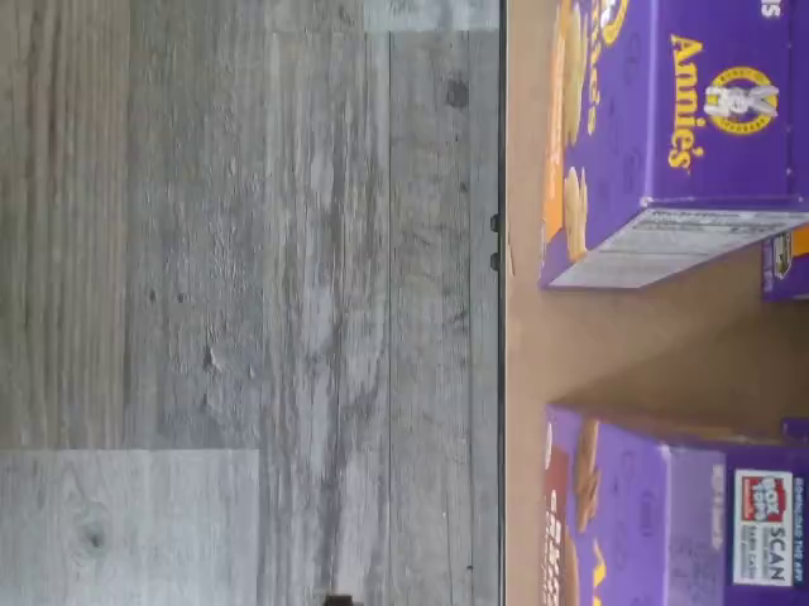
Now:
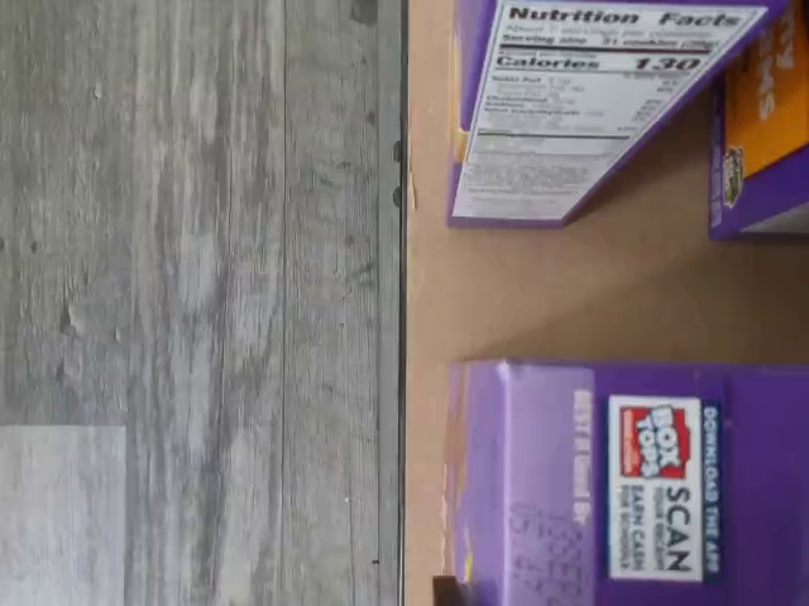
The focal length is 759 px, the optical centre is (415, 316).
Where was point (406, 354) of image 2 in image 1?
[506, 394]
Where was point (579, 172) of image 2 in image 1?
[668, 266]
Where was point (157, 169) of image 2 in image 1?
[283, 233]
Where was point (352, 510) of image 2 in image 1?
[449, 523]
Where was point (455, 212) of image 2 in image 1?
[553, 283]
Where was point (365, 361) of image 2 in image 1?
[459, 395]
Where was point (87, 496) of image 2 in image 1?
[226, 509]
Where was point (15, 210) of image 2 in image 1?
[164, 267]
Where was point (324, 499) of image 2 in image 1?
[425, 513]
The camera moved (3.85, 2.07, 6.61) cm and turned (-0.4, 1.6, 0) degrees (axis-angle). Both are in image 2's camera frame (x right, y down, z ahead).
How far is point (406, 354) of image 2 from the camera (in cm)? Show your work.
Same point in image 1: (506, 394)
Lens distortion: small
Corrected for the turn = (506, 394) rotated by (0.4, -1.6, 0) degrees = (485, 388)
Shift in x = 485 - 406 = 79 px
Pixels from centre = 485 - 415 = 70 px
Depth = (focal length * move right - pixels from centre * move ahead) / shift = (759 * 3.85 - 70 * 6.61) / 79 = (2922.15 - 462.7) / 79 = 2459.45 / 79 = 31.1 cm
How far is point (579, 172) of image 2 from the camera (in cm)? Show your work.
Same point in image 1: (668, 266)
Lens distortion: small
Corrected for the turn = (668, 266) rotated by (0.4, -1.6, 0) degrees = (645, 261)
Shift in y = 261 - 172 = 89 px
Pixels from centre = 261 - 316 = -55 px
Depth = (focal length * move down - pixels from centre * move ahead) / shift = (759 * 2.07 - (-55) * 6.61) / 89 = (1571.13 - (-363.55)) / 89 = 1934.68 / 89 = 21.7 cm
